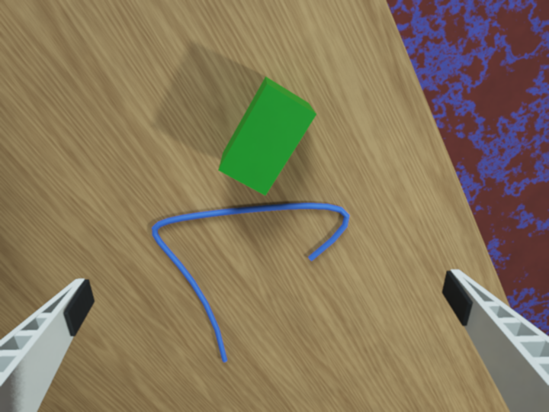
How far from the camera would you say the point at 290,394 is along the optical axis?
465mm

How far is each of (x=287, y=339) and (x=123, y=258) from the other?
188 millimetres

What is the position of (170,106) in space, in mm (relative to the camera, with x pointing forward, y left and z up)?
(329, 85, 81)

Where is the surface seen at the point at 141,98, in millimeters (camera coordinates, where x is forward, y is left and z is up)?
(325, 107, 87)

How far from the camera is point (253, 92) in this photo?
32.7 centimetres

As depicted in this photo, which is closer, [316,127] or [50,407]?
[316,127]

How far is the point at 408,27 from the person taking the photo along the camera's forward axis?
0.976 meters

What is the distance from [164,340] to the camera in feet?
1.396

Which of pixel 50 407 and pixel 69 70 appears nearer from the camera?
pixel 69 70

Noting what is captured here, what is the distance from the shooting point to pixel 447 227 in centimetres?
38.5

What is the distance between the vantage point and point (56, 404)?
0.456 meters

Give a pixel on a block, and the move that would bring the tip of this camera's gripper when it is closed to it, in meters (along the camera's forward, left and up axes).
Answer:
(266, 136), offset (0.167, 0.004, 0.075)

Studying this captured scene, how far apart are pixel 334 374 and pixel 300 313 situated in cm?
9.6

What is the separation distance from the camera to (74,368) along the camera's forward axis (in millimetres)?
436

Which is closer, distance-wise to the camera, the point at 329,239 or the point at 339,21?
the point at 339,21

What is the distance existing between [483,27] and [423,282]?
84.9 centimetres

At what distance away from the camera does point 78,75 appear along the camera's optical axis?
12.44 inches

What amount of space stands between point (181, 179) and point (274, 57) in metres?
0.130
